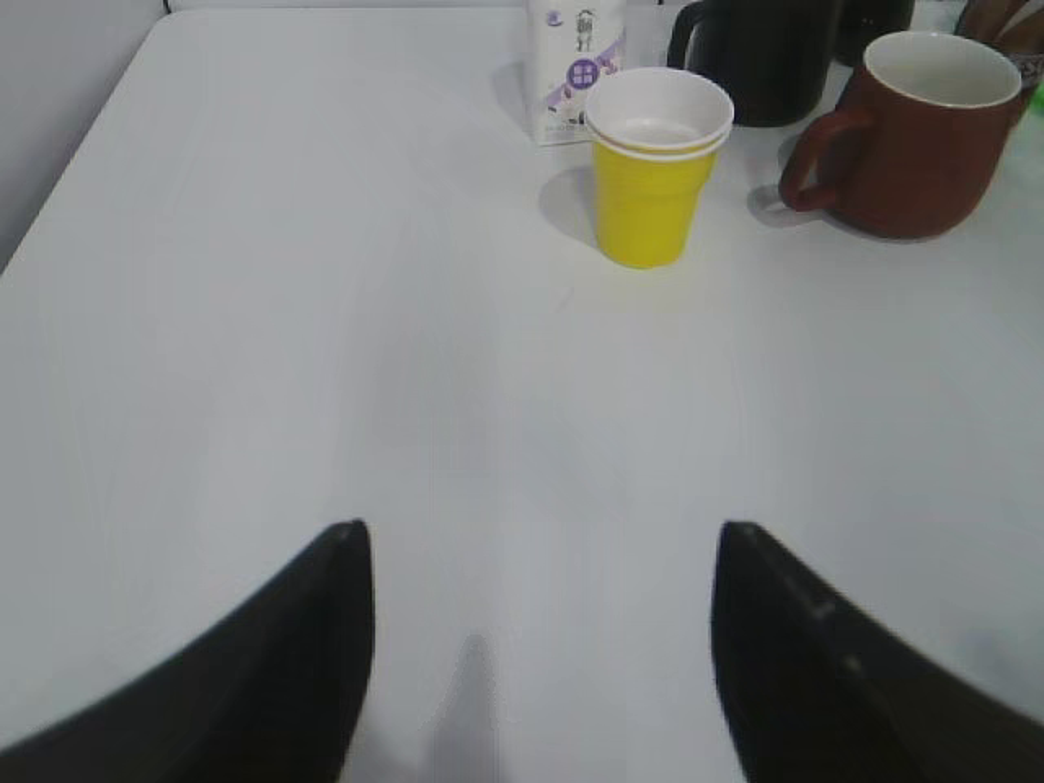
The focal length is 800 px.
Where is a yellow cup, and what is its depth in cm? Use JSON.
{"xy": [661, 123], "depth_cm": 42.4}
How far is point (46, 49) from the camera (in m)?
0.513
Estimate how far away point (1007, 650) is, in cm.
29.2
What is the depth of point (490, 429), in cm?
36.1
